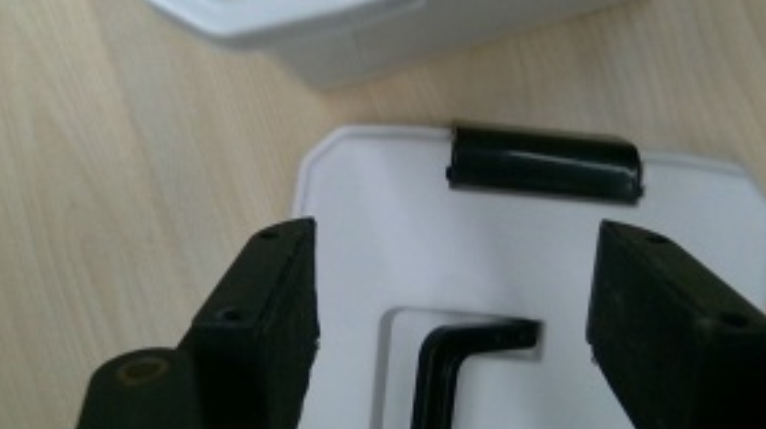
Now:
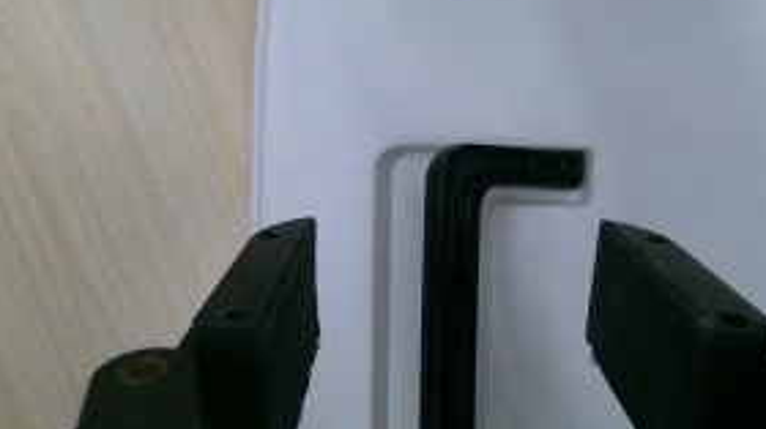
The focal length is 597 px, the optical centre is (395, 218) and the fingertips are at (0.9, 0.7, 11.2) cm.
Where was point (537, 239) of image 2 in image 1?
[500, 392]
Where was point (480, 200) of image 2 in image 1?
[458, 366]
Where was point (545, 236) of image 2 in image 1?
[507, 389]
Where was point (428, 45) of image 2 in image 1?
[427, 232]
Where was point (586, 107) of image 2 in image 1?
[544, 290]
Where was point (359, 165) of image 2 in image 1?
[368, 317]
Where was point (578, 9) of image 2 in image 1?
[544, 213]
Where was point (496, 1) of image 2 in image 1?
[483, 202]
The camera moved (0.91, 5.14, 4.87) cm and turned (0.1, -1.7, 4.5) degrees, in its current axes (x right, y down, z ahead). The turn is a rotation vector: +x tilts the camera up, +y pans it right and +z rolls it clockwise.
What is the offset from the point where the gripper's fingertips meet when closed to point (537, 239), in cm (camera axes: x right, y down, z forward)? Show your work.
Match in image 1: (500, 392)
Lens distortion: small
With the camera's turn undone = (500, 392) rotated by (-0.1, 1.7, -4.5) degrees = (532, 385)
Disparity in y = 385 - 239 = 146 px
Pixels from centre = 385 - 218 = 167 px
Depth = (focal length * move down - pixels from centre * move ahead) / disparity = (597 * 5.14 - 167 * 4.87) / 146 = (3068.58 - 813.29) / 146 = 2255.29 / 146 = 15.4 cm
Right of the camera = (x - centre x) * depth / focal length = (537 - 395) * 15.4 / 597 = 3.7 cm
Down from the camera = (y - centre y) * depth / focal length = (239 - 218) * 15.4 / 597 = 0.5 cm
From the fingertips = (right, down, depth) - fingertips = (3.7, 0.5, 15.4) - (0.9, 0.7, 11.2) = (2.8, -0.2, 4.2) cm
If I closed now, would that point be between the fingertips? no
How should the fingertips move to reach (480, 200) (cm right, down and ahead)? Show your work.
Match in image 1: (458, 366)
Lens distortion: small
With the camera's turn undone = (458, 366) rotated by (-0.1, 1.7, -4.5) degrees = (488, 362)
Disparity in y = 362 - 200 = 162 px
Pixels from centre = 362 - 218 = 144 px
Depth = (focal length * move down - pixels from centre * move ahead) / disparity = (597 * 5.14 - 144 * 4.87) / 162 = (3068.58 - 701.28) / 162 = 2367.3 / 162 = 14.6 cm
Right of the camera = (x - centre x) * depth / focal length = (480 - 395) * 14.6 / 597 = 2.1 cm
Down from the camera = (y - centre y) * depth / focal length = (200 - 218) * 14.6 / 597 = -0.4 cm
From the fingertips = (right, down, depth) - fingertips = (2.1, -0.4, 14.6) - (0.9, 0.7, 11.2) = (1.2, -1.1, 3.4) cm
If I closed now, would that point be between the fingertips? no
